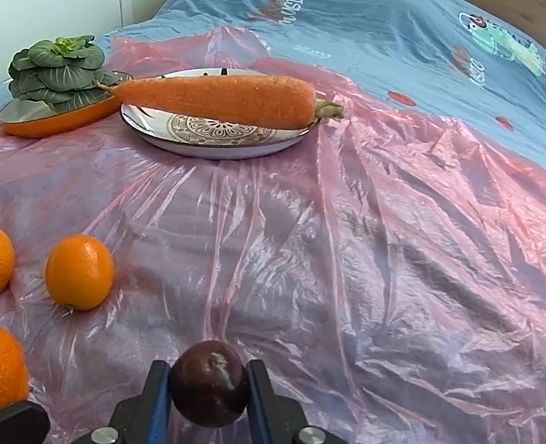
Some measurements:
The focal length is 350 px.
Depth to the spot at pixel (303,125), please.
Answer:
29.2 centimetres.
Which one is closer up, the spot at pixel (478,236) or the spot at pixel (129,148)?
Answer:
The spot at pixel (478,236).
What's the difference between how far the spot at pixel (216,118) is and how far the spot at pixel (311,240) is from the camera?
Answer:
10.2 centimetres.
depth from camera for the spot at pixel (440,171)
Answer:
29.2 centimetres.
How far does the camera sit from the spot at pixel (110,300)?
Answer:
15.6 centimetres.
